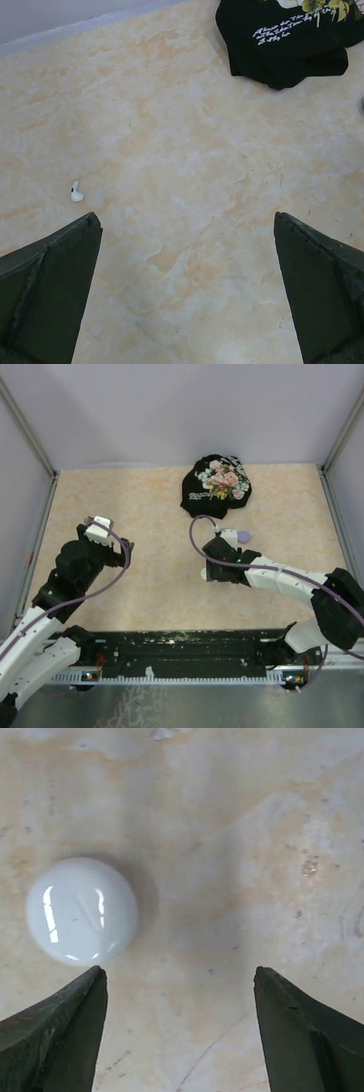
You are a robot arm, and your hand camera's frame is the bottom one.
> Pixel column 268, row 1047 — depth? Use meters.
0.121 m
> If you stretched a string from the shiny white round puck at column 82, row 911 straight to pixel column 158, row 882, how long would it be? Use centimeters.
3.7 cm
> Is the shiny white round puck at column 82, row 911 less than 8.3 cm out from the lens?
No
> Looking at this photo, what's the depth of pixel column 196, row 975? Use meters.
0.190 m
